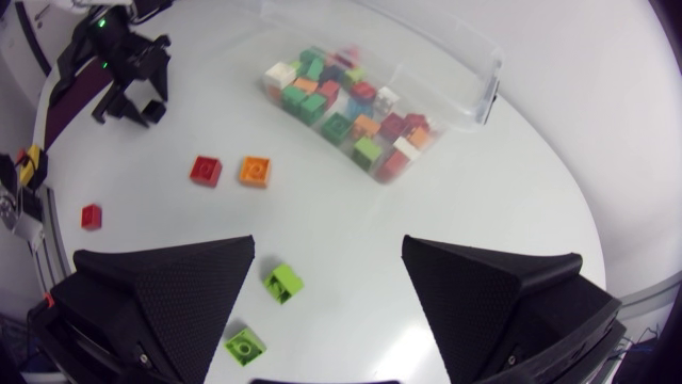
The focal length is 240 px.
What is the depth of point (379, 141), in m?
0.24
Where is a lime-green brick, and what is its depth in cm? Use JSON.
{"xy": [245, 346], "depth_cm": 19.4}
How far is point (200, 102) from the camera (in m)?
0.34
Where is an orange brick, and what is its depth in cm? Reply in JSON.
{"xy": [254, 174], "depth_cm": 27.7}
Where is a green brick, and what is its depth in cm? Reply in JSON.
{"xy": [282, 283], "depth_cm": 21.3}
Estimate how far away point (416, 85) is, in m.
0.15
